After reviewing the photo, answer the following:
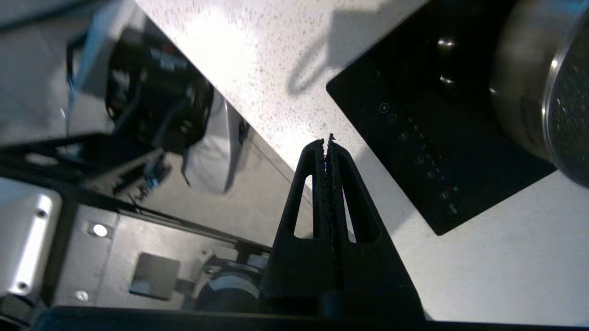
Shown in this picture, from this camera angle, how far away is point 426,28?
329mm

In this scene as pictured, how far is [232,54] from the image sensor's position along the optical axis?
337 mm

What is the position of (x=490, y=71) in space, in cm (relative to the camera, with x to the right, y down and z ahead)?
(21.4, -10.6, 32.6)

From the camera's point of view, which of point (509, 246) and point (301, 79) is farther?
point (509, 246)

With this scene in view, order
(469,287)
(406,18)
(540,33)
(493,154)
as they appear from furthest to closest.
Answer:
(469,287)
(493,154)
(406,18)
(540,33)

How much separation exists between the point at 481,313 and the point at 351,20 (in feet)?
1.847

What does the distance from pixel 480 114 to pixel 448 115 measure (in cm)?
4.1

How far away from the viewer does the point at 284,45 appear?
0.335 metres

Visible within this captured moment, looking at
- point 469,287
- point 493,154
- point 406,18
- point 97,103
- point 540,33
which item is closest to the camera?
point 540,33

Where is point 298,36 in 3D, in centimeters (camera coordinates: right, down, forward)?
(0.1, -14.6, 33.1)

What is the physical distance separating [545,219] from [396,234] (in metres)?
0.238

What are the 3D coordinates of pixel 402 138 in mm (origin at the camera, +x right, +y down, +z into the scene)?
(140, -37, 392)

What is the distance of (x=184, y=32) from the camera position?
32.4 cm

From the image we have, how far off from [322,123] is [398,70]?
0.362ft

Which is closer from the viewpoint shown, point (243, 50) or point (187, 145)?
point (243, 50)

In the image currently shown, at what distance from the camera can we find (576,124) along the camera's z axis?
0.858 feet

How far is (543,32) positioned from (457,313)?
1.622ft

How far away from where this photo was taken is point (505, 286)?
0.524 m

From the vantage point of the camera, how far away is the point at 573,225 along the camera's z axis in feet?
1.559

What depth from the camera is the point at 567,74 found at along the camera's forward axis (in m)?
0.240

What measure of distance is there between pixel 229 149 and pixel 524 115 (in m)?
0.820

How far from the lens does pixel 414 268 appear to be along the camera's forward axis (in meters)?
0.506

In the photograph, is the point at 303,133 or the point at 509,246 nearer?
the point at 303,133
